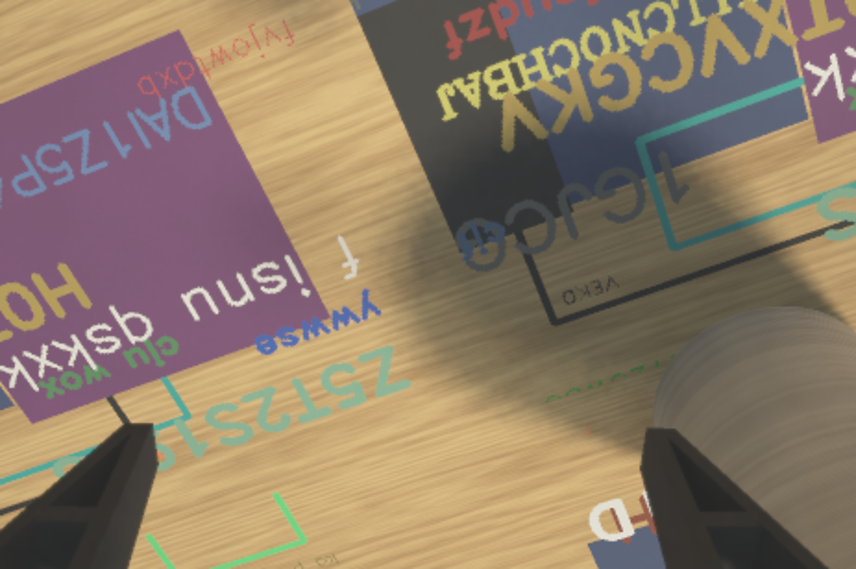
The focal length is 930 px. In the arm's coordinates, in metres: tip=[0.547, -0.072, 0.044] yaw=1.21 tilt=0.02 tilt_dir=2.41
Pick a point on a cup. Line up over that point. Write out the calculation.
Cup: pixel (851, 472)
Going straight down, the gripper lands at: (400, 177)
Error right in the image ~ 0.079 m
Error up in the image ~ -0.027 m
Image right, in the arm's axes = (cos(yaw), sin(yaw)) = (cos(1.21), sin(1.21)) = (0.353, 0.936)
Image up, in the arm's axes = (-sin(yaw), cos(yaw)) = (-0.936, 0.353)
Move = error right * image right + error up * image up = 0.079 * (0.353, 0.936) + (-0.027) * (-0.936, 0.353) = (0.053, 0.064) m
New position = tip + move = (0.547, -0.072) + (0.053, 0.064) = (0.600, -0.008) m
Length of the move = sqrt(0.053**2 + 0.064**2) = 0.083 m
Lined up to begin with (within 0.02 m)? 0.083 >= 0.02, so no
